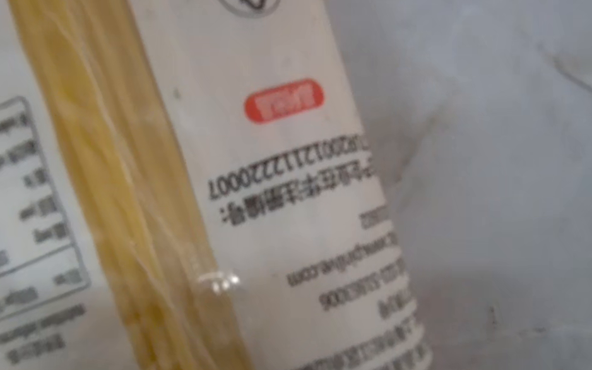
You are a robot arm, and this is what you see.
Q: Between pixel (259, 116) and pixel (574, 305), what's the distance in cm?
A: 8.0 cm
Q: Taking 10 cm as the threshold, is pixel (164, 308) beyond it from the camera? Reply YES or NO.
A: NO
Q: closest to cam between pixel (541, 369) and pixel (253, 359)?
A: pixel (253, 359)
